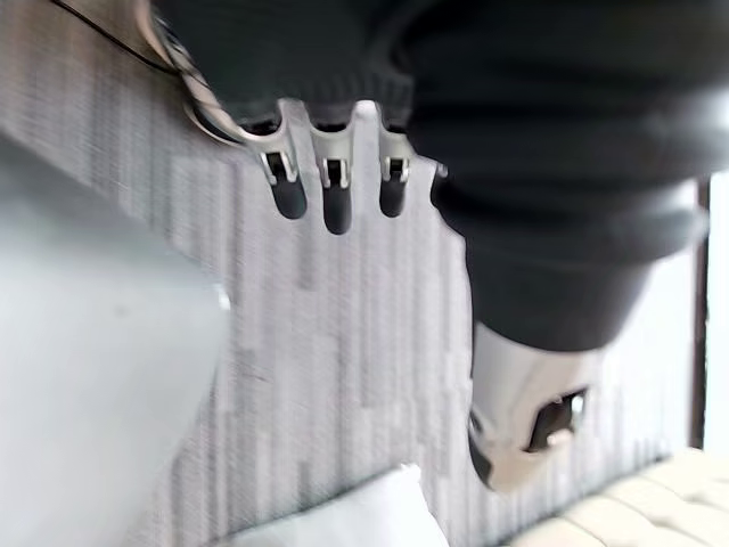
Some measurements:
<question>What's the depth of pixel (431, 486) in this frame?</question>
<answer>78.2 cm</answer>
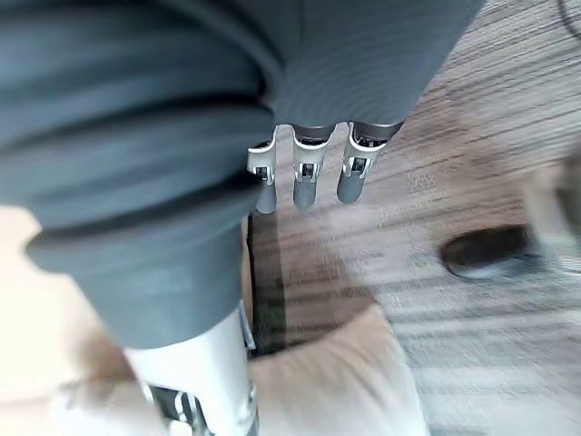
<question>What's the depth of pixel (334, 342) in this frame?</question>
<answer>37.4 cm</answer>
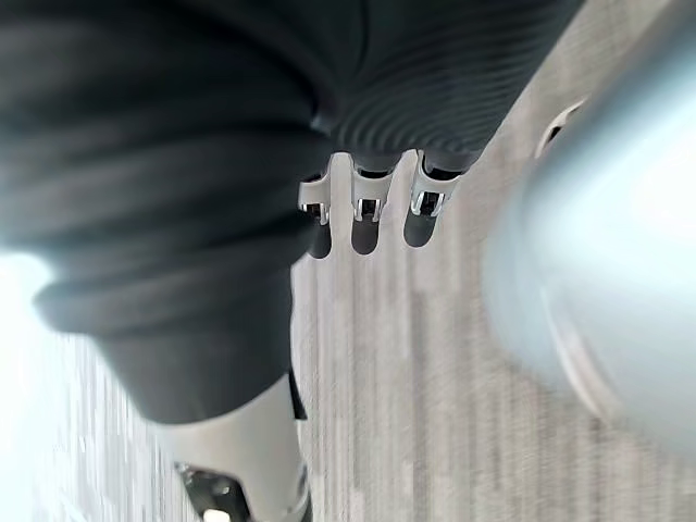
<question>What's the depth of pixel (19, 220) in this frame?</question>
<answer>4.4 cm</answer>
